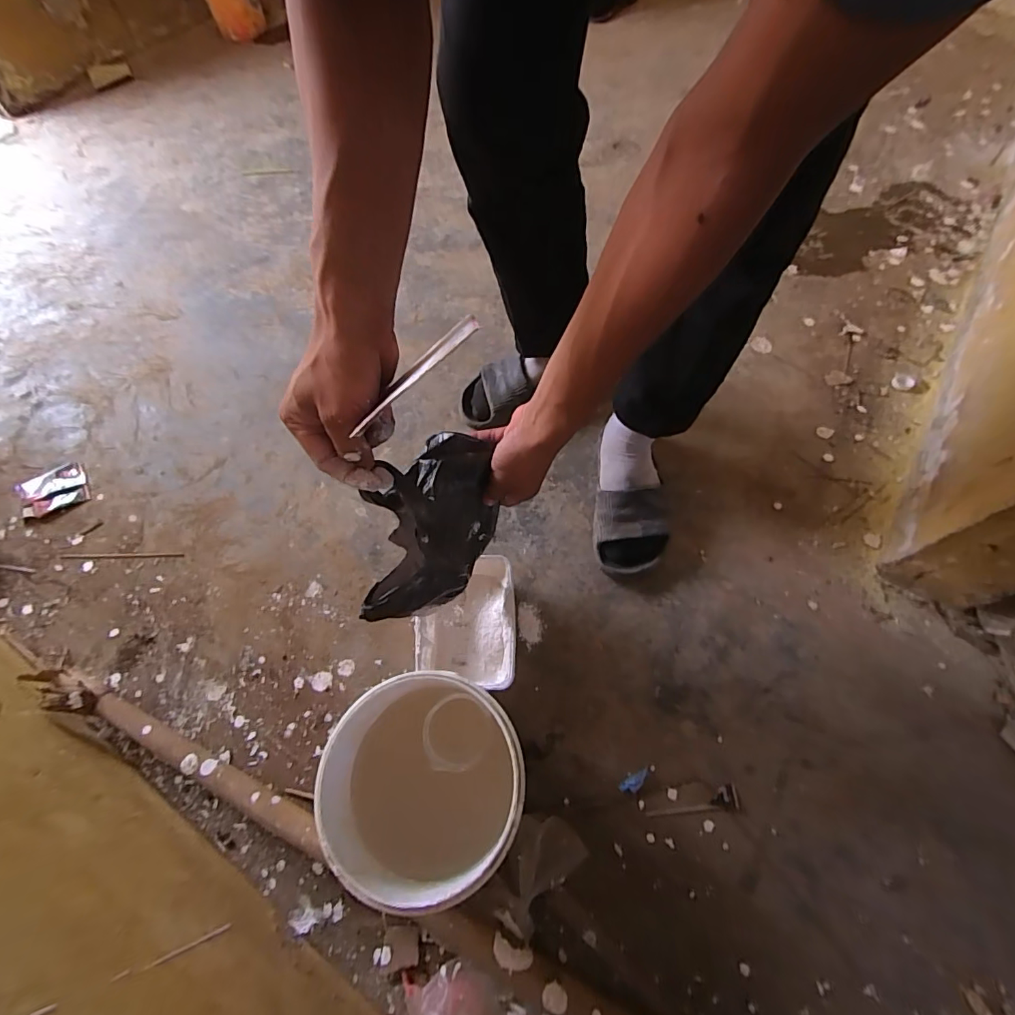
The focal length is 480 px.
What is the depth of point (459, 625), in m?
0.616
